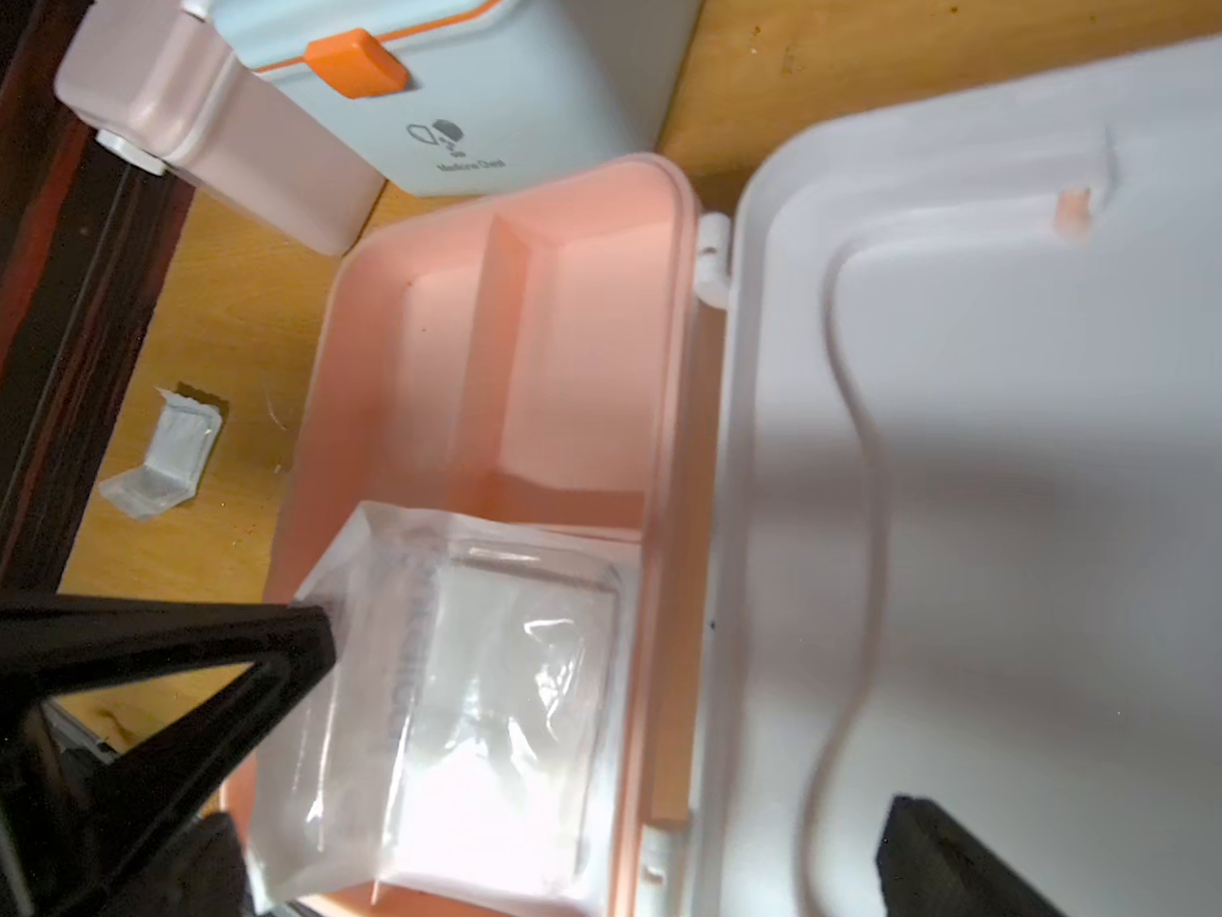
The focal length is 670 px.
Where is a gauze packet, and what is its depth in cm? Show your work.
Location: (474, 716)
Opposite edges: (424, 891), (464, 516)
Apparent size = sqrt((464 - 424)**2 + (891 - 516)**2) = 377 px
Actual size ~ 9.6 cm
Depth = focal length * actual size / apparent size = 670 * 9.6 / 377 = 17.1 cm
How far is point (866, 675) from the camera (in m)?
0.16
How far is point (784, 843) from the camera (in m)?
0.15
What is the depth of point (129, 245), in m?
0.72
